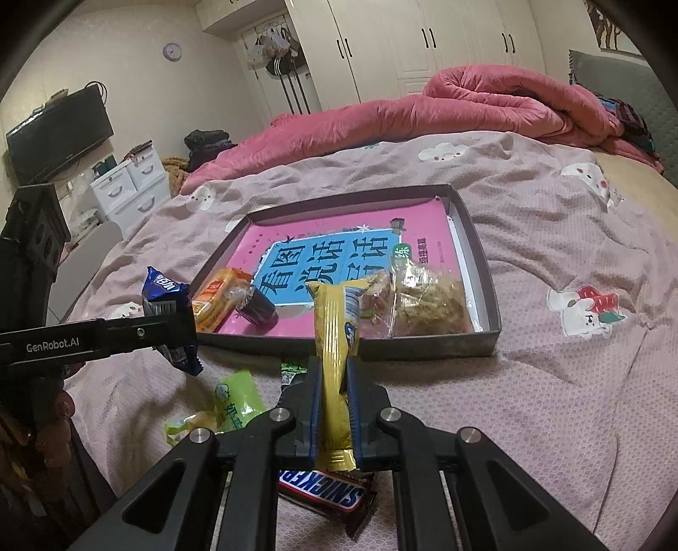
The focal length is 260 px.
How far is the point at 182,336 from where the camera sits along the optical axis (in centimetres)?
14.1

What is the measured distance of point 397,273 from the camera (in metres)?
0.173

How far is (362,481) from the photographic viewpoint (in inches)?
4.48

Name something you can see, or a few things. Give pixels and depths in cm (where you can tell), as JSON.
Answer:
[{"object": "tray", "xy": [487, 297], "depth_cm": 16.8}, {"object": "TV", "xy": [59, 140]}, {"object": "long yellow snack bar", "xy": [335, 339], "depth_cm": 12.5}, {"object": "clear-wrapped pastry", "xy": [428, 314]}, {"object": "Oreo packet", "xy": [168, 308], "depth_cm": 14.2}, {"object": "rolled red quilt", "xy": [487, 102]}]

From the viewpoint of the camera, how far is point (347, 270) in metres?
0.259

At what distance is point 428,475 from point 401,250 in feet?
0.761

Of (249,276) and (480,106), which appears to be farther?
(480,106)

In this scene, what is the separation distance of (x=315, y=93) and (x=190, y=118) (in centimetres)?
153.8

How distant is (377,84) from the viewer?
6.006 feet

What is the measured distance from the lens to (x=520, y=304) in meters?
0.174

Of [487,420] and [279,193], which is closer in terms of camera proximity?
[487,420]

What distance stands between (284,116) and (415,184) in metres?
1.349

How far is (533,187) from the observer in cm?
25.5

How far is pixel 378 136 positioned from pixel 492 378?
2.310 feet

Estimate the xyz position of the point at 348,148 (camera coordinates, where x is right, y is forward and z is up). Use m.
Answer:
(0.034, 0.648, 0.417)

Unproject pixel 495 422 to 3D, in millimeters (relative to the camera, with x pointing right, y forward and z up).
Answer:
(96, 121, -76)

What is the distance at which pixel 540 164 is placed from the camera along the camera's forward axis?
0.299 meters

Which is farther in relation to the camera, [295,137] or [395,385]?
[295,137]
